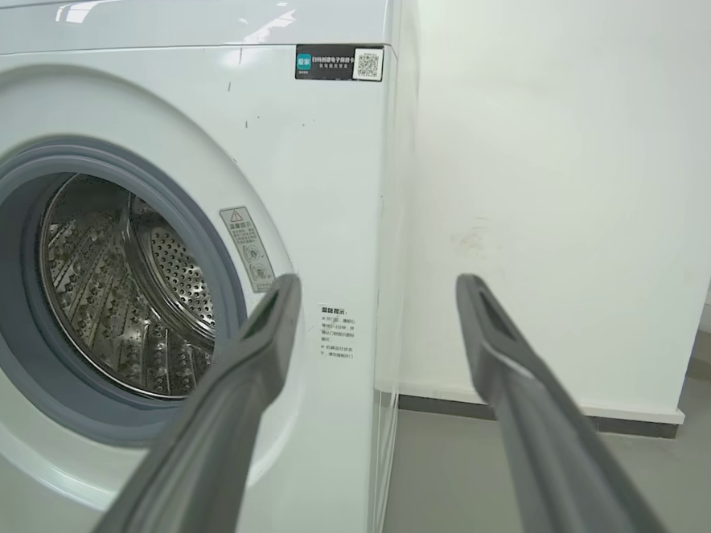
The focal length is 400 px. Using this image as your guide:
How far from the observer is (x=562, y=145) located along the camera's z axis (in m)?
0.84

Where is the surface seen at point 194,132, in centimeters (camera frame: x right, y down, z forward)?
(-13.7, -11.4, 34.0)

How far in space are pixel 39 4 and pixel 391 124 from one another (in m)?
0.32

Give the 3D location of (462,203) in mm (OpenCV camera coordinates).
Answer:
(248, -146, 912)

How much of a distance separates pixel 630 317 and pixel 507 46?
67.4 cm

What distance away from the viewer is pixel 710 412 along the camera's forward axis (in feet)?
3.38

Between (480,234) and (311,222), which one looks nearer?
(311,222)

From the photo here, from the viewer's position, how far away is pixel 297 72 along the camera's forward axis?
30.2cm

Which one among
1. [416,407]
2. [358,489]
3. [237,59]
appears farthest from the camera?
[416,407]

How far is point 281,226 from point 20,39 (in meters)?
0.28

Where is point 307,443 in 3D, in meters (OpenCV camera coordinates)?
(-0.047, 0.172, 0.389)

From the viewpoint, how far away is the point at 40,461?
1.631ft

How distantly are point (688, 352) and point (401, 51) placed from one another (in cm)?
99.4

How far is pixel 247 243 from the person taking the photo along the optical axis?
1.202 ft

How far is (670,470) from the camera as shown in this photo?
83.4 centimetres

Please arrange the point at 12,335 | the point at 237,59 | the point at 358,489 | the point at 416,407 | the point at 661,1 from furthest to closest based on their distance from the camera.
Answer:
the point at 416,407, the point at 661,1, the point at 12,335, the point at 358,489, the point at 237,59

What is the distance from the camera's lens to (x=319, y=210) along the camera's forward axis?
12.82 inches

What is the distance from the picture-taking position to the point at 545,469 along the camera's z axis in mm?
64

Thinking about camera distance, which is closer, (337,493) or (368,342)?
(368,342)

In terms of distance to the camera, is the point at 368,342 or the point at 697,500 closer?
the point at 368,342

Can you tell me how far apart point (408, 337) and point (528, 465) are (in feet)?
3.15

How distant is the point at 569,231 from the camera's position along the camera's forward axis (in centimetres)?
87.8

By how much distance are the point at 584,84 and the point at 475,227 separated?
0.37 meters
